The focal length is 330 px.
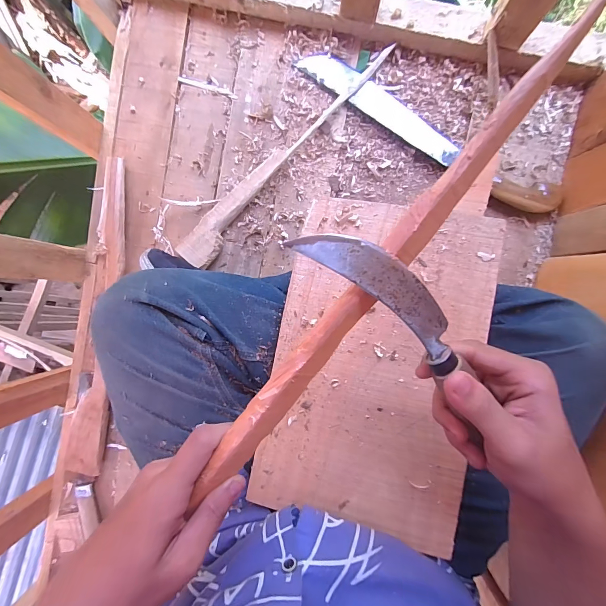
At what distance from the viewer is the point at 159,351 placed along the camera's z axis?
1.053 ft

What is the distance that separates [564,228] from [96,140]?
0.706 meters

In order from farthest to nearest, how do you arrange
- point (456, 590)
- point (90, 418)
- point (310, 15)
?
point (90, 418) > point (310, 15) > point (456, 590)

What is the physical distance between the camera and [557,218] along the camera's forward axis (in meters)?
0.499

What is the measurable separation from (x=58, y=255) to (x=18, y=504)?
0.398m

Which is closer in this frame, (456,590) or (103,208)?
(456,590)

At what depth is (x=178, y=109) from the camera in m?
0.515

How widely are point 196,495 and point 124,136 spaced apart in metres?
0.531

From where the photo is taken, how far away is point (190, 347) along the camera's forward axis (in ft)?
1.062

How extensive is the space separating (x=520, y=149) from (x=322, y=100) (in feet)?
1.011

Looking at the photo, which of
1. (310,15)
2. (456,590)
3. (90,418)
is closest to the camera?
(456,590)

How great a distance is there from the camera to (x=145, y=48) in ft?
1.657

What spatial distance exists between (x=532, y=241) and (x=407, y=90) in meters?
0.300

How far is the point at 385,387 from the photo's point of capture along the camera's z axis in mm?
331

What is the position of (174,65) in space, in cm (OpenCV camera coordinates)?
(-19.5, -36.3, 50.7)

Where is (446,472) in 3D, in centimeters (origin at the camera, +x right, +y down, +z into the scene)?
(13.6, 16.0, 31.5)

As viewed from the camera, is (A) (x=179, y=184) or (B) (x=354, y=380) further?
(A) (x=179, y=184)

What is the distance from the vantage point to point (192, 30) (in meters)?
0.502

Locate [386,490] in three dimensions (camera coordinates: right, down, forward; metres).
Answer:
(0.082, 0.184, 0.325)

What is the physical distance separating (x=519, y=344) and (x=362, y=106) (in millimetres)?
395

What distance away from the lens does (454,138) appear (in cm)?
50.7

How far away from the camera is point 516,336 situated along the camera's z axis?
33.4 centimetres
